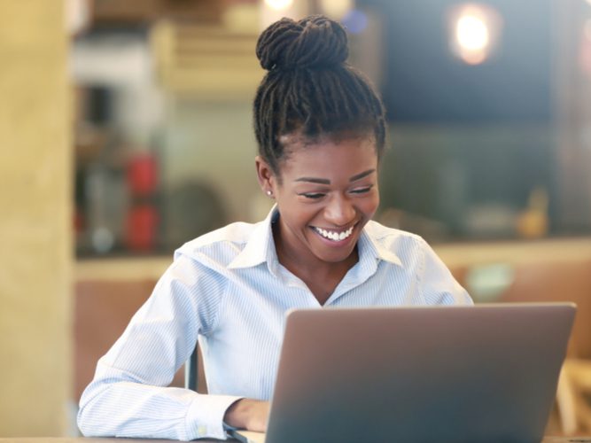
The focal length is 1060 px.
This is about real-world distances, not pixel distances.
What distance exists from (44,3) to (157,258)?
111 cm

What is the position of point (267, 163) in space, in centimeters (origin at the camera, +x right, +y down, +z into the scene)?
(-4, -9, 159)

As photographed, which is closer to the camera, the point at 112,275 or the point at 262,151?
the point at 262,151

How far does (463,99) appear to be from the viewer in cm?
750

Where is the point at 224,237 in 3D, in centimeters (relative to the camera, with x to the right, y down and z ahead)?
(-11, 3, 163)

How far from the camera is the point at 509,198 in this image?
23.3 ft

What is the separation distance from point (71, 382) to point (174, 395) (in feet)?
6.46

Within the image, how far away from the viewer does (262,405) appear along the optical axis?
4.59 feet

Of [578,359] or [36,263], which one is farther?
[578,359]

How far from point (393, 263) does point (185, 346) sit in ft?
1.13

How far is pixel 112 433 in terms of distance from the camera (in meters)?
1.49

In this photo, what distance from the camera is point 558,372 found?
4.35ft

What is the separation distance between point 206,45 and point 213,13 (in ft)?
0.98

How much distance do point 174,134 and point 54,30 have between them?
320 centimetres

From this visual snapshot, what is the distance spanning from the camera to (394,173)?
21.2 ft

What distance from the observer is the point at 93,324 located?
3.33m

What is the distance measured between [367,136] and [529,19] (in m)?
6.26

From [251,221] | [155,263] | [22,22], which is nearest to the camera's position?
[22,22]

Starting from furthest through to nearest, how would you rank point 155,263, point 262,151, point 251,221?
1. point 251,221
2. point 155,263
3. point 262,151

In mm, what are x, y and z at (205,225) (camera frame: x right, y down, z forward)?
(-527, 23, 6192)

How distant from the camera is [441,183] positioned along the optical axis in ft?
22.2

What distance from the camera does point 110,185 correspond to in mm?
6397

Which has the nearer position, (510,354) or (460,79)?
(510,354)
